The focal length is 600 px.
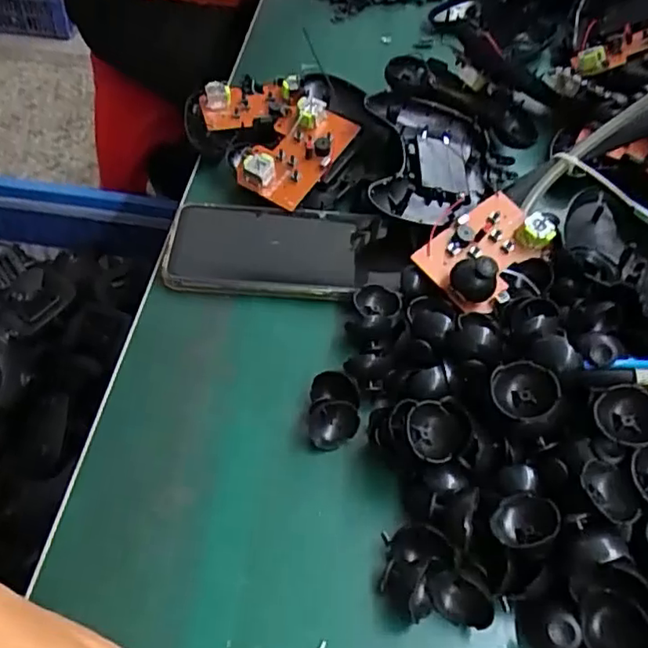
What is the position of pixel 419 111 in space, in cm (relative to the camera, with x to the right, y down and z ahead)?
(7.1, -16.0, 46.1)

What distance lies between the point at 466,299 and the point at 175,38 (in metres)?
0.81

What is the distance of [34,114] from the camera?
2.15 m

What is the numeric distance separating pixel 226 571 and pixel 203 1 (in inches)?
38.68

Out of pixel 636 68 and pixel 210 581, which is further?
pixel 636 68

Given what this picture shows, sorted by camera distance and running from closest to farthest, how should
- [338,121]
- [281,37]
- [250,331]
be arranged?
[250,331], [338,121], [281,37]

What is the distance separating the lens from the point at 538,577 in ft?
0.85

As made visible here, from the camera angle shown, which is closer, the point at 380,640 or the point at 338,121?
the point at 380,640

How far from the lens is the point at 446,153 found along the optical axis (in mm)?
451

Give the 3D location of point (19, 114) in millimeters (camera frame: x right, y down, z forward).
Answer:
(-1125, -775, 2121)

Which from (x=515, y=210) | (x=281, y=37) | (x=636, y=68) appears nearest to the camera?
(x=515, y=210)

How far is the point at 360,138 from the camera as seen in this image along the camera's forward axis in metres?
0.47

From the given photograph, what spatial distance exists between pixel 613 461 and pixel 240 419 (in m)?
0.18

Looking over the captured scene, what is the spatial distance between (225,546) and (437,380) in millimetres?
136

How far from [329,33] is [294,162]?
14.27 inches

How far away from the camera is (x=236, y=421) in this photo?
0.32 meters

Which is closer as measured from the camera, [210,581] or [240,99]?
[210,581]

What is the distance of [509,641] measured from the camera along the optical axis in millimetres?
264

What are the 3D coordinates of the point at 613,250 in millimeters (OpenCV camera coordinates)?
(190, -49, 418)

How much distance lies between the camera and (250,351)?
0.35 meters

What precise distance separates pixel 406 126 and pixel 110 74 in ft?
2.66

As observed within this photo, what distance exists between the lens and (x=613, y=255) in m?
0.41

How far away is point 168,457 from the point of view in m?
0.31
